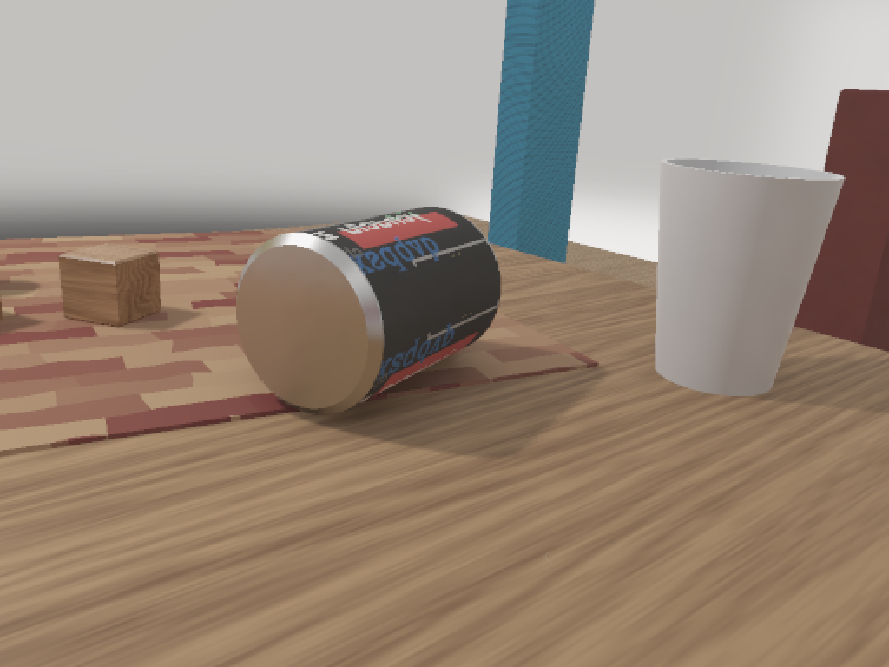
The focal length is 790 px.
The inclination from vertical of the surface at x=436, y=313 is 6°.
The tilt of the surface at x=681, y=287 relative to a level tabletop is 83°.
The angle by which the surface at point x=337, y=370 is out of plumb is 0°.
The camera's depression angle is 18°.
